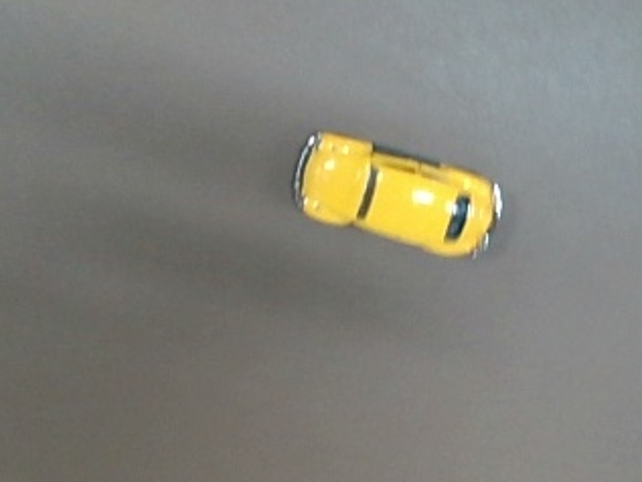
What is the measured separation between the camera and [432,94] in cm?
43.5

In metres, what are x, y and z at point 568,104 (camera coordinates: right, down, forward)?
(0.134, -0.073, 0.429)

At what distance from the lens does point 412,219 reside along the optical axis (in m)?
0.41

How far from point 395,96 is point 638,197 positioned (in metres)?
0.15

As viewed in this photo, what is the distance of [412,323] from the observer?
46.0cm

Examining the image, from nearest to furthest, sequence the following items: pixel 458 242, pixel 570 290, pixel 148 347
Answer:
1. pixel 458 242
2. pixel 570 290
3. pixel 148 347

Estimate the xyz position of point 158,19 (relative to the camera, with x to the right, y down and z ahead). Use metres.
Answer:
(-0.089, -0.121, 0.443)

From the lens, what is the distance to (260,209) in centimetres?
45.6

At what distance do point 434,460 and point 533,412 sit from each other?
0.07 metres

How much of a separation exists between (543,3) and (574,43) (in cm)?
2.7

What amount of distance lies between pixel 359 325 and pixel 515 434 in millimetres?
117

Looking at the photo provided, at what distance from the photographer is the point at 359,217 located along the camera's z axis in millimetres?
415

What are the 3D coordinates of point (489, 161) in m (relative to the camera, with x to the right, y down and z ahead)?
(0.093, -0.044, 0.439)

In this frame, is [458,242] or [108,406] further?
[108,406]

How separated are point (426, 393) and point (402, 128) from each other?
15.7 cm

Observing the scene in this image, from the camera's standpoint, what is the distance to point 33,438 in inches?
19.69

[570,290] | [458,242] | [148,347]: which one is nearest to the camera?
[458,242]

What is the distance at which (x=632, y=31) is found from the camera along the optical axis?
41.9cm

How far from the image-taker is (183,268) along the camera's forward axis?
468 mm

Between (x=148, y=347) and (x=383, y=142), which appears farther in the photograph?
(x=148, y=347)

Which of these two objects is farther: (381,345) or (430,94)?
(381,345)

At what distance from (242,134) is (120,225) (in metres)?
0.09

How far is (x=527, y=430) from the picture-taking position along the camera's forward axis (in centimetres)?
46.5
